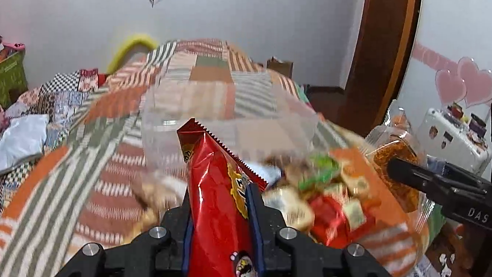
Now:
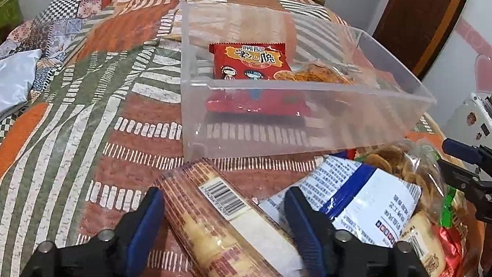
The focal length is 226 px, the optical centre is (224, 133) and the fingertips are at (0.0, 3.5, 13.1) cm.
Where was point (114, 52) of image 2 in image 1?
[111, 118]
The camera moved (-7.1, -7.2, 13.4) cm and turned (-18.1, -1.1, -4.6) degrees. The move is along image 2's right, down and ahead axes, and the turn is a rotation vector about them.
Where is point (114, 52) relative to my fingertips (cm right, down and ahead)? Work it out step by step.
In image 1: (111, 118)
Lens distortion: too large to triangulate
Depth ≈ 26.7 cm
Right of the camera ≈ -15.1 cm
Down from the camera ≈ -11.0 cm
From the fingertips = (right, down, depth) − fingertips = (-15.1, -11.0, 26.7) − (0.0, 3.5, 13.1) = (-15.1, -14.5, 13.6) cm
If I closed now, would that point be between the fingertips? no
